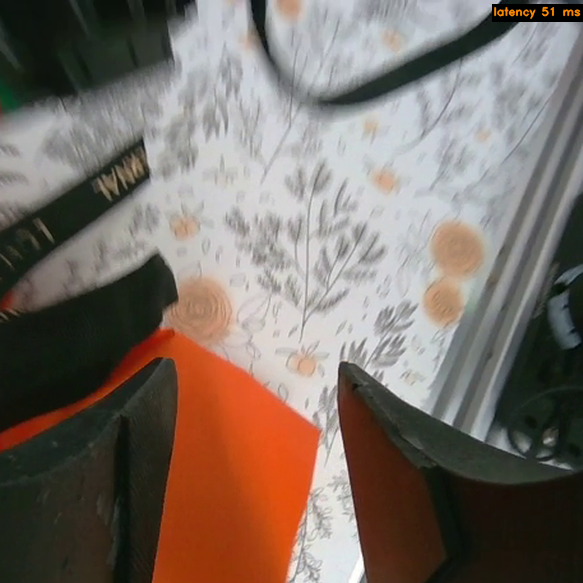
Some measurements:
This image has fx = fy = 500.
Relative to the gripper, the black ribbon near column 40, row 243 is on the left.
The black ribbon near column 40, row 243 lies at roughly 24.1 centimeters from the camera.
